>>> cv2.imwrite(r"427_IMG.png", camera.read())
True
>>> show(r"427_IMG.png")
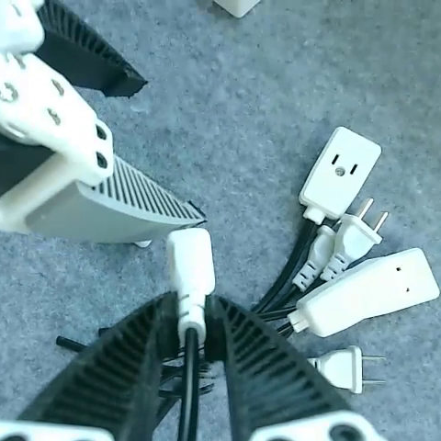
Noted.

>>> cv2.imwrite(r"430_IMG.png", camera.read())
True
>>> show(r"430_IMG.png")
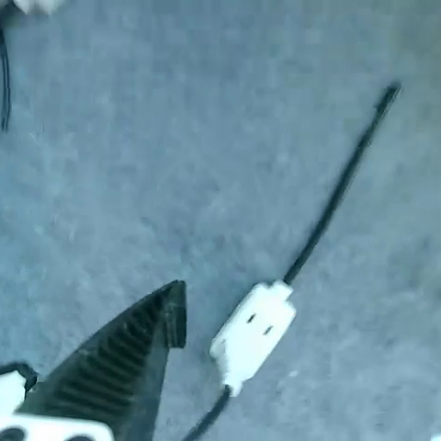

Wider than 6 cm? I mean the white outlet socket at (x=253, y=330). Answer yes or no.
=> no
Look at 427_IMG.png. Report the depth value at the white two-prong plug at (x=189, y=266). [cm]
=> About 13.4 cm.
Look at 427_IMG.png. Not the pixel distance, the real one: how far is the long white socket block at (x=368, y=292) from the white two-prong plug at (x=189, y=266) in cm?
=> Straight line: 10.1 cm.
